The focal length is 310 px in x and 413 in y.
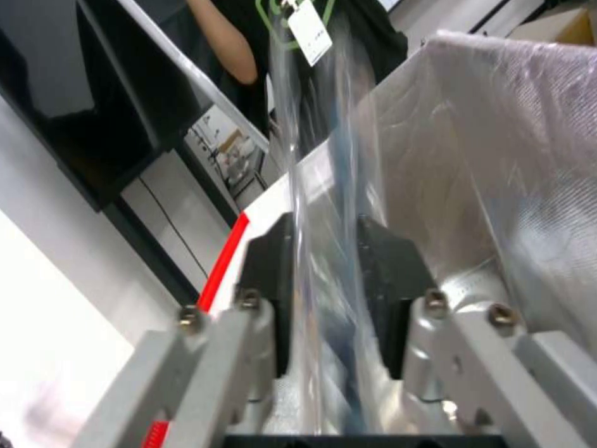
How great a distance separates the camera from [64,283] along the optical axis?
0.697 meters

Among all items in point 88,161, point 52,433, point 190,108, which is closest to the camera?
point 88,161

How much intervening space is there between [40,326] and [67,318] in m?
0.071

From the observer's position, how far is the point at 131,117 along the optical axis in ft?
2.810

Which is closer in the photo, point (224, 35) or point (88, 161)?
point (88, 161)

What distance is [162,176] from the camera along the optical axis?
106.6 cm

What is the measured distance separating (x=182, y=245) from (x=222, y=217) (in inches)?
13.16

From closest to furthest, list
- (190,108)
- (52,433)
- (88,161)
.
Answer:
(88,161) < (52,433) < (190,108)

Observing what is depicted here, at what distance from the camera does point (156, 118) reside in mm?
946

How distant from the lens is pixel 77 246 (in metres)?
0.750

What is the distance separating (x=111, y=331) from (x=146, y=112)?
483mm

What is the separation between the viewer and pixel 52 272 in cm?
68.6

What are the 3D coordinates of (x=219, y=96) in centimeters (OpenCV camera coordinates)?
(-26.7, -32.4, 103.9)

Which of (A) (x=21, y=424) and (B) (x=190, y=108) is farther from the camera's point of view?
(B) (x=190, y=108)

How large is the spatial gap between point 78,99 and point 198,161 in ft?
1.821

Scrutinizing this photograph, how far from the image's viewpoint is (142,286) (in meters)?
0.875

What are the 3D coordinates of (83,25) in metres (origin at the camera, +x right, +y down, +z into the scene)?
(-0.591, -0.410, 0.836)

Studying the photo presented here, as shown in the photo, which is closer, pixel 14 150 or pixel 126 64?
pixel 14 150

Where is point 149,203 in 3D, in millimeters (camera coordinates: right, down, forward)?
(-481, -49, 981)

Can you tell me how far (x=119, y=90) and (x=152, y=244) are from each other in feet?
1.114

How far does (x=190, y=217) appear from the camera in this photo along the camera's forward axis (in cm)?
111.8

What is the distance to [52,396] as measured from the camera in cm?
81.6

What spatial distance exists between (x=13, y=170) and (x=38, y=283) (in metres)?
0.202
